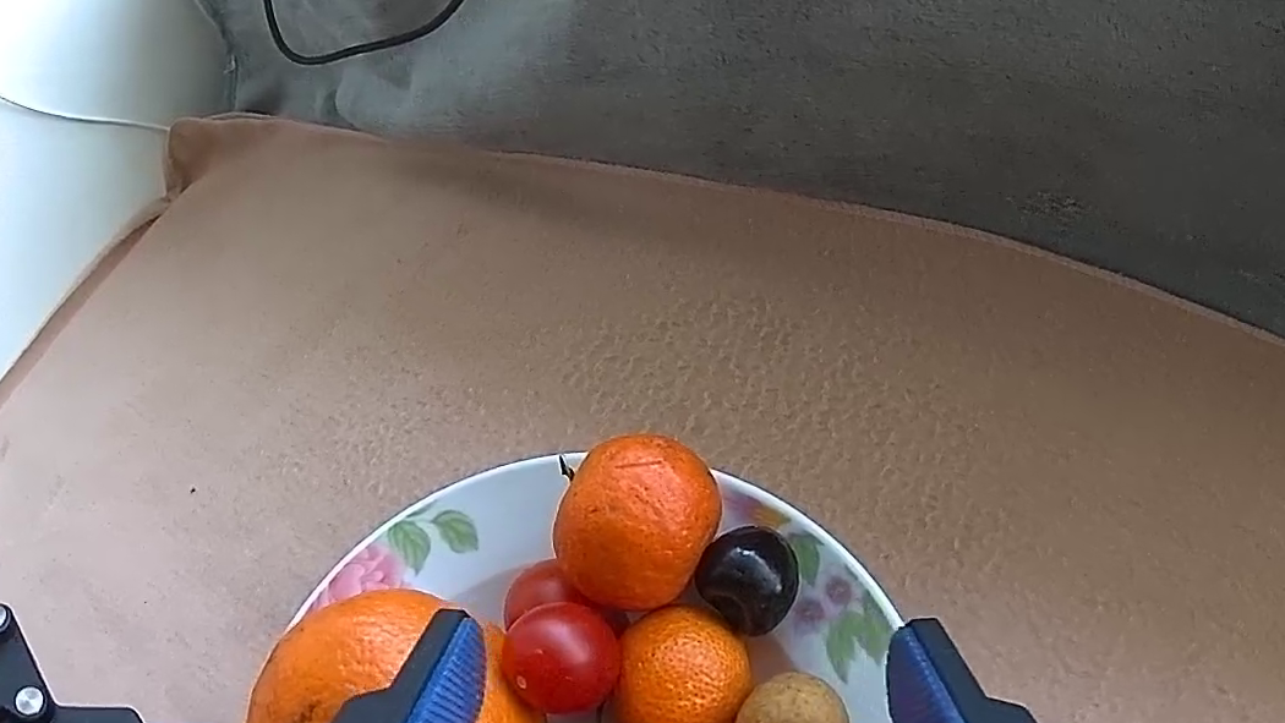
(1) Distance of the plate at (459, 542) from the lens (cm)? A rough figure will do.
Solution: 21 cm
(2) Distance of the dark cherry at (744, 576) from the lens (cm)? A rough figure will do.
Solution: 16 cm
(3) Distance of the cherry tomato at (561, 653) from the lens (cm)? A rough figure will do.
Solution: 15 cm
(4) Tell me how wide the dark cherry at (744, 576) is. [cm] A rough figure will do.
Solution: 2 cm
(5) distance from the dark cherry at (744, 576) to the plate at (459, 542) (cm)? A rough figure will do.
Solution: 9 cm
